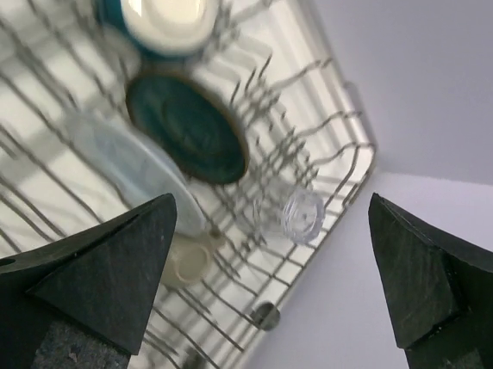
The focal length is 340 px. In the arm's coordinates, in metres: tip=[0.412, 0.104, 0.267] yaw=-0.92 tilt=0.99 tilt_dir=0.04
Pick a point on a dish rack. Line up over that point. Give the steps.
Dish rack: at (267, 61)
Going straight down, the gripper lands at: (149, 167)
Gap right in the picture ≈ 0.194 m
Gap up in the picture ≈ 0.113 m
Picture right, in the arm's axes = (cos(yaw), sin(yaw)) = (cos(-0.92), sin(-0.92)) = (0.606, -0.796)
Picture up, in the arm's axes = (-sin(yaw), cos(yaw)) = (0.796, 0.606)
Move = gap right × picture right + gap up × picture up = 0.194 × (0.606, -0.796) + 0.113 × (0.796, 0.606) = (0.208, -0.086) m
New position = tip + move = (0.412, 0.104) + (0.208, -0.086) = (0.620, 0.018) m
Distance to move = √(0.208² + (-0.086)²) = 0.225 m
Lined up to begin with (within 0.02 m)? 0.225 ≥ 0.02, so no
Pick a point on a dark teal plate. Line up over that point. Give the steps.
Dark teal plate: at (184, 117)
Going straight down, the gripper lands at: (149, 167)
Gap right in the picture ≈ 0.050 m
Gap up in the picture ≈ 0.039 m
Picture right, in the arm's axes = (cos(yaw), sin(yaw)) = (cos(-0.92), sin(-0.92)) = (0.606, -0.796)
Picture up, in the arm's axes = (-sin(yaw), cos(yaw)) = (0.796, 0.606)
Move = gap right × picture right + gap up × picture up = 0.050 × (0.606, -0.796) + 0.039 × (0.796, 0.606) = (0.061, -0.016) m
New position = tip + move = (0.412, 0.104) + (0.061, -0.016) = (0.473, 0.088) m
Distance to move = √(0.061² + (-0.016)²) = 0.063 m
Lined up to begin with (within 0.02 m)? 0.063 ≥ 0.02, so no
